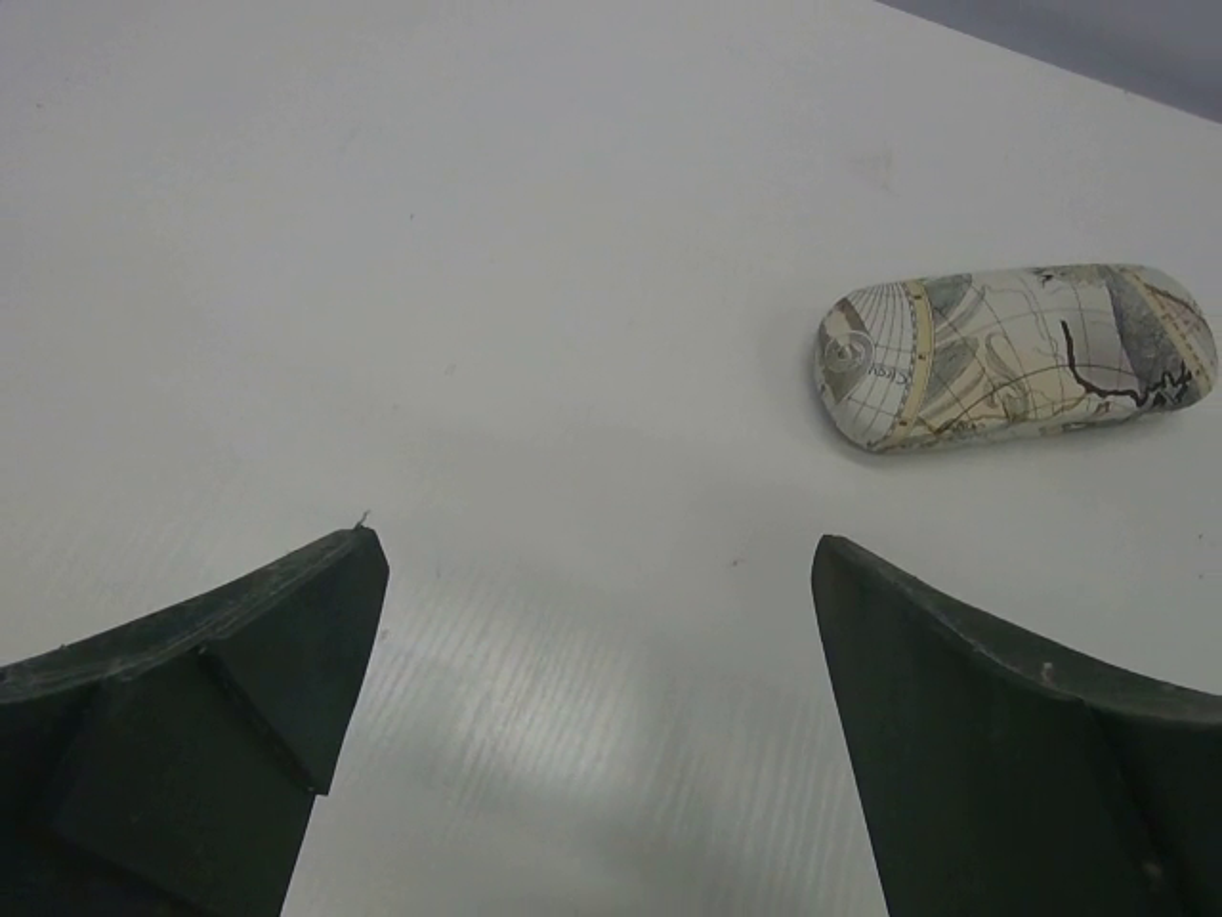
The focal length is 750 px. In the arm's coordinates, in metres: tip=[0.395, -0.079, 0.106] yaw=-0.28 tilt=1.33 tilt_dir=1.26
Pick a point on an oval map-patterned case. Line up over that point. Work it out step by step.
Oval map-patterned case: pixel (1037, 352)
Spot straight below the gripper: (566, 644)
Offset right in the picture ≈ 0.158 m
Offset up in the picture ≈ 0.098 m
Picture right, in the arm's axes = (cos(yaw), sin(yaw)) = (cos(-0.28), sin(-0.28)) = (0.961, -0.276)
Picture up, in the arm's axes = (-sin(yaw), cos(yaw)) = (0.276, 0.961)
Move = offset right × picture right + offset up × picture up = 0.158 × (0.961, -0.276) + 0.098 × (0.276, 0.961) = (0.179, 0.051) m
New position = tip + move = (0.395, -0.079) + (0.179, 0.051) = (0.574, -0.028) m
Length of the move = √(0.179² + 0.051²) = 0.186 m
Lined up before the move (within 0.02 m)? 0.186 ≥ 0.02, so no
